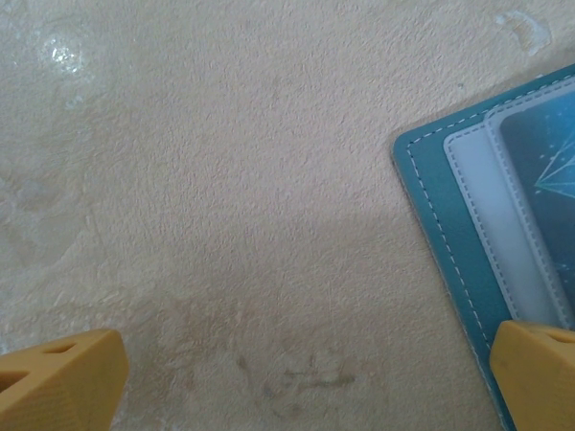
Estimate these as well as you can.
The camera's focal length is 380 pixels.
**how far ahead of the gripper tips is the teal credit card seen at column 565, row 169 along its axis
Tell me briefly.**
Something like 0.016 meters.

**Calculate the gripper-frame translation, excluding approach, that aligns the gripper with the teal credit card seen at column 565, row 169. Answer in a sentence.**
Shift 0.063 meters to the right and 0.040 meters up.

